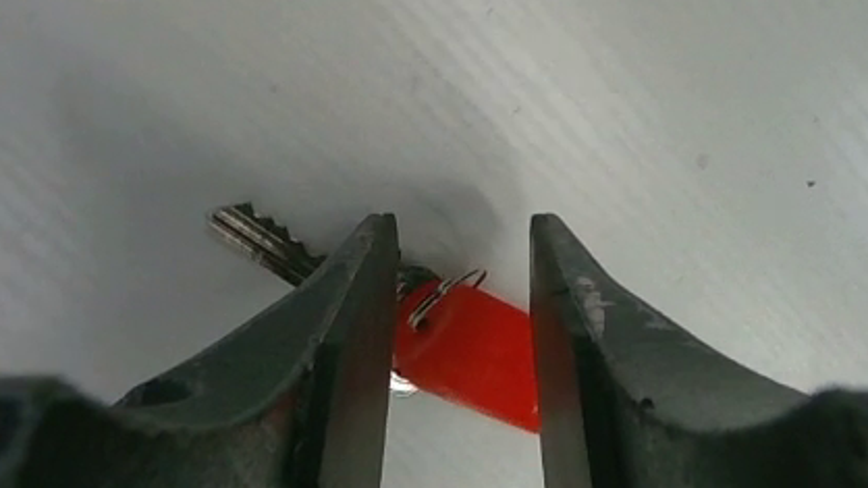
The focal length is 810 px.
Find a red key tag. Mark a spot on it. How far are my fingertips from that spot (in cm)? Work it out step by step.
Where the fingertips would meet: pixel (458, 230), depth ≈ 14.9 cm
Red key tag: pixel (462, 339), depth ≈ 15.2 cm
Ahead = object depth - fingertip depth = 15.2 - 14.9 = 0.3 cm
Right of the fingertips ≈ 0.1 cm
Down from the fingertips ≈ 2.1 cm
Straight-line distance = √(ahead² + right² + down²) = √(0.3² + 0.1² + 2.1²) = 2.1 cm
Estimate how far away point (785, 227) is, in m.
0.183
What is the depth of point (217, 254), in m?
0.140
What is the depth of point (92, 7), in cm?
12.9
